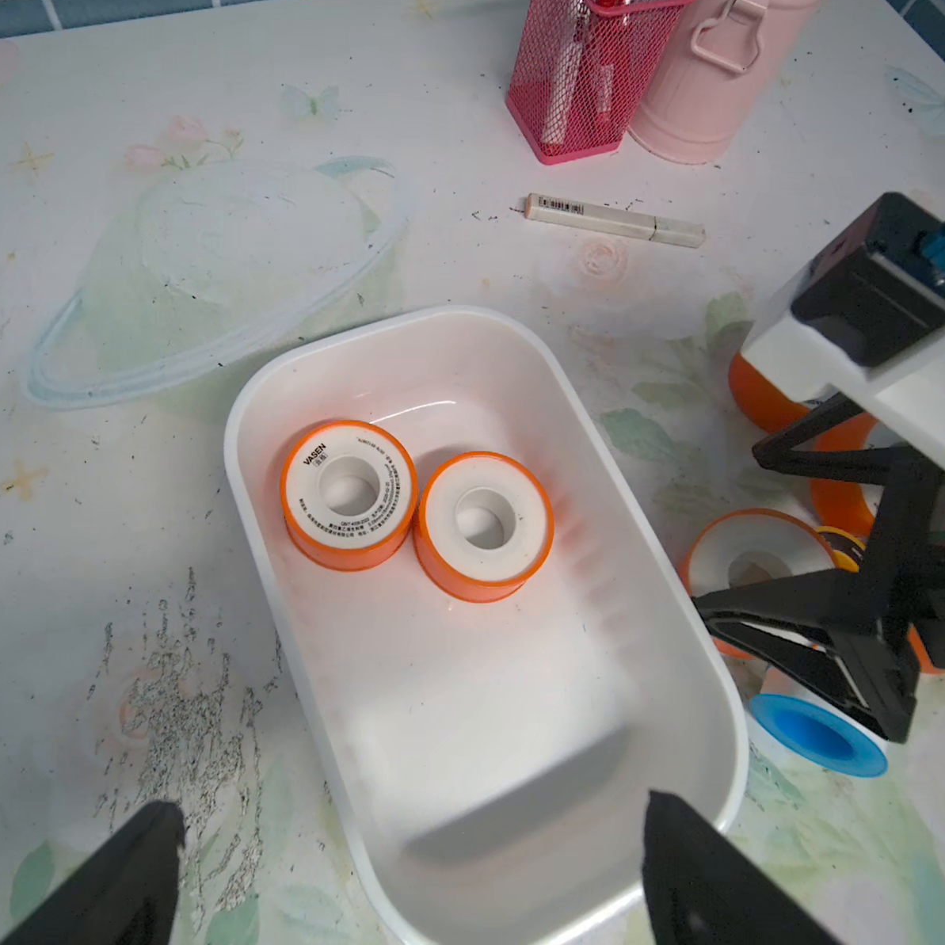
- If the blue spool at x=803, y=725 were exchanged with the orange-flanged sealing tape spool at x=486, y=507, would the blue spool at x=803, y=725 have to travel leftward in the camera's view?
- yes
- Scanning upward from the bottom edge of the image, which of the orange-flanged sealing tape spool at x=486, y=507 or the blue spool at x=803, y=725 do you hit first?
- the blue spool
- To guide a person at the camera from the orange-flanged sealing tape spool at x=486, y=507 to the blue spool at x=803, y=725, do I say go right or left?
- right
